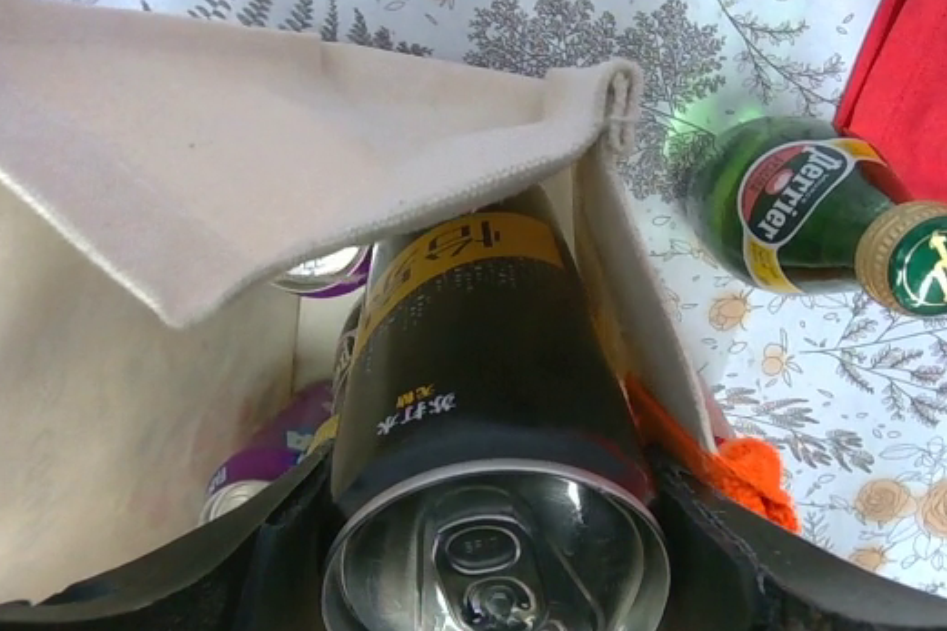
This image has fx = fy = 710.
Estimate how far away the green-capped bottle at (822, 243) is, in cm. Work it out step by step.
Physical size ≈ 5.0 cm
Edges: (787, 292), (883, 161)
Apparent size = √((883 - 787)² + (292 - 161)²) = 162 px
Depth = focal length · physical size / apparent size = 710 · 5.0 / 162 = 21.9 cm
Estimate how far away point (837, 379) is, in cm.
37.5
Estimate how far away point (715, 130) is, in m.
0.341
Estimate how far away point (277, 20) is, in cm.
33.9
